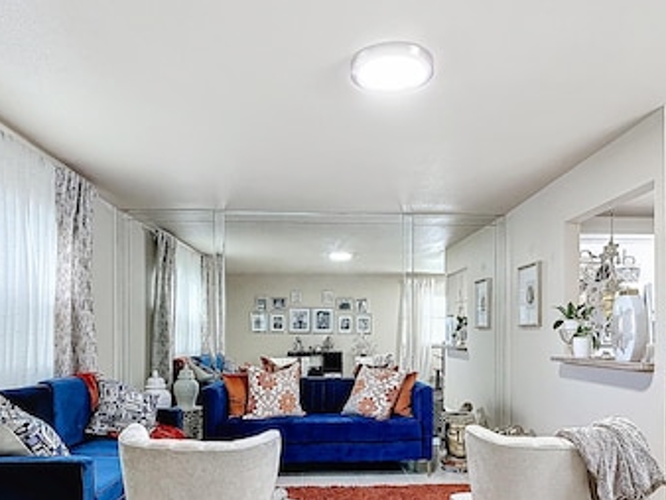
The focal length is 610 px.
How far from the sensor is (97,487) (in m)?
2.93

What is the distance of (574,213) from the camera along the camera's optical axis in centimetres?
466

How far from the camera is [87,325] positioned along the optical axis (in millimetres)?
4778

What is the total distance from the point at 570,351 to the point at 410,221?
2432mm

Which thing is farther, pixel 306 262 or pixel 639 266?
pixel 306 262

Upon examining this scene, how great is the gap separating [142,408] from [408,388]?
7.61ft

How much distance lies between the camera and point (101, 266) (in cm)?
568

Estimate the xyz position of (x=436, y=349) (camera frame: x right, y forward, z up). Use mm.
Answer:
(1495, 8559, -1456)

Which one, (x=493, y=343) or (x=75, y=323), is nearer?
(x=75, y=323)

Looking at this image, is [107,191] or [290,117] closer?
[290,117]

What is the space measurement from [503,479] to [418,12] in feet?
5.99

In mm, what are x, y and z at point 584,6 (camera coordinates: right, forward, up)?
(945, 2385, 895)

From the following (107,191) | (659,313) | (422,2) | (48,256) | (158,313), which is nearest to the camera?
(422,2)

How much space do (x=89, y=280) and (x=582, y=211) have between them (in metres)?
3.90

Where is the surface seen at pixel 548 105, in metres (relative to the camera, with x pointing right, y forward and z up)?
(1.17, 3.38, 0.77)

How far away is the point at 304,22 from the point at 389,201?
3.44 meters

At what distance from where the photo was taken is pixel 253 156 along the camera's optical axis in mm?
4424

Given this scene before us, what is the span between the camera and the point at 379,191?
5.49m

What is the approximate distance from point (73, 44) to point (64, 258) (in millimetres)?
2248

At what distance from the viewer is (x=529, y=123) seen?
3675mm

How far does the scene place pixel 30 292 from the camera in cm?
408

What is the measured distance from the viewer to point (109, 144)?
13.8 feet

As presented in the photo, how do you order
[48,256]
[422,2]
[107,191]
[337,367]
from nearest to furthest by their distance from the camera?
[422,2], [48,256], [107,191], [337,367]
